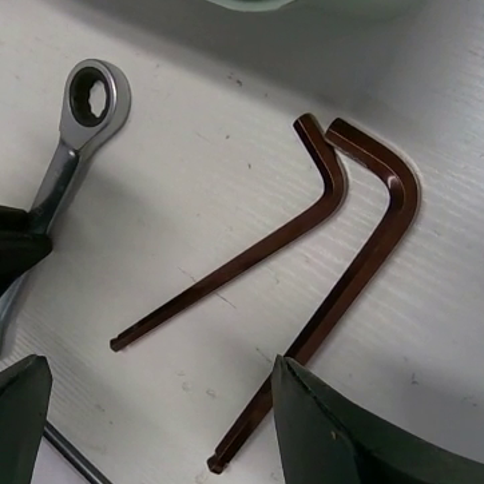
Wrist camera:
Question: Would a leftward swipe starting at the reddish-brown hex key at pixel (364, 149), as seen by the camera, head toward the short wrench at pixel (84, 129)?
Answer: yes

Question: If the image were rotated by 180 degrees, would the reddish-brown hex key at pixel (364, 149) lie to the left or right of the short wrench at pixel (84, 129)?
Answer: left

